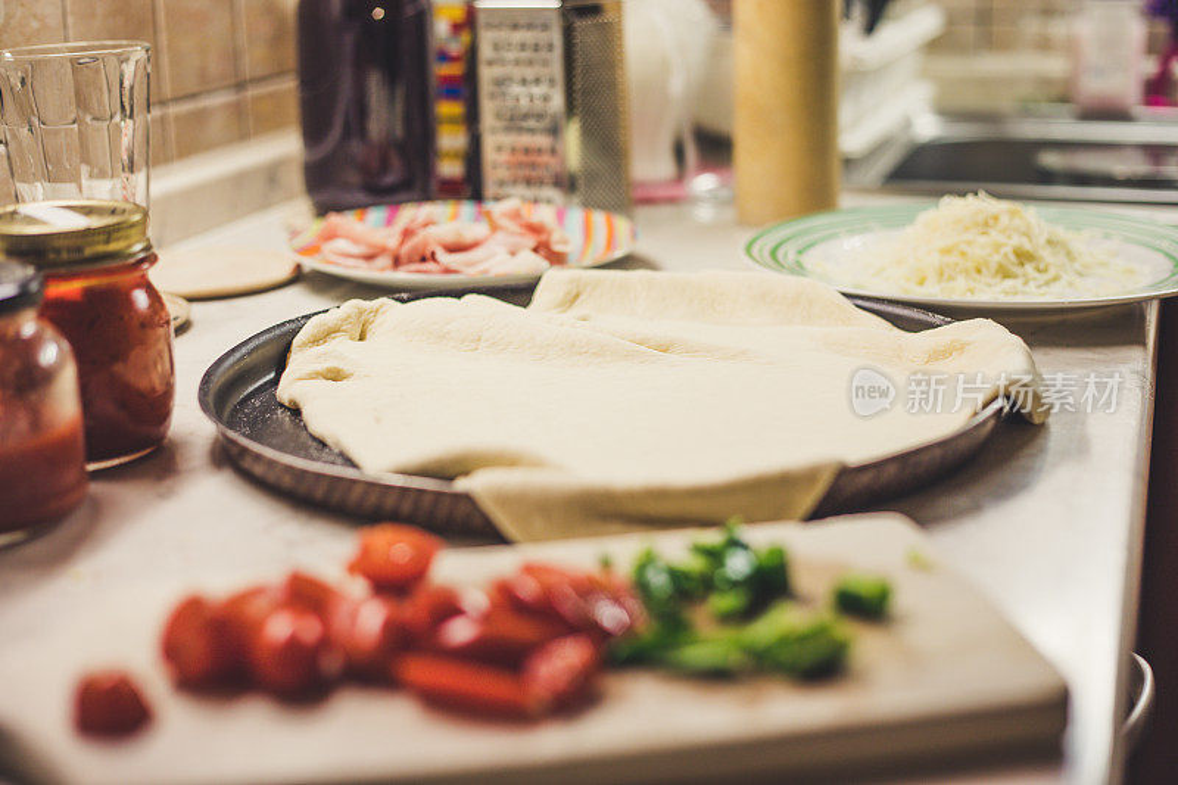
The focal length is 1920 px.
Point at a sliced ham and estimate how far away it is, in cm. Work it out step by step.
Position in the image: (448, 240)
Edges: (318, 240), (569, 240)
Size in the image = 569 - 318 = 251 px
Actual size ≈ 13.7 cm
Depth = focal length × actual size / size in the image = 1920 × 13.7 / 251 = 104.8 cm
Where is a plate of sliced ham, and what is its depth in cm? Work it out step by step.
Position in the image: (461, 243)
Edges: (293, 246), (632, 237)
Size in the image = √((632 - 293)² + (246 - 237)²) = 339 px
Actual size ≈ 18.6 cm
Depth = focal length × actual size / size in the image = 1920 × 18.6 / 339 = 105.3 cm
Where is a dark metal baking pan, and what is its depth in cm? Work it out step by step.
Position in the image: (446, 504)
Edges: (223, 439), (977, 451)
Size in the image = √((977 - 223)² + (451 - 439)²) = 754 px
Actual size ≈ 29.4 cm
Depth = focal length × actual size / size in the image = 1920 × 29.4 / 754 = 74.9 cm
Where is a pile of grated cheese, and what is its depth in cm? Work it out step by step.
Position in the image: (988, 257)
Edges: (815, 265), (1141, 271)
Size in the image = √((1141 - 815)² + (271 - 265)²) = 326 px
Actual size ≈ 16.9 cm
Depth = focal length × actual size / size in the image = 1920 × 16.9 / 326 = 99.5 cm
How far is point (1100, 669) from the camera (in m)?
0.650
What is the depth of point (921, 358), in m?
0.845
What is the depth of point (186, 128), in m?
1.242
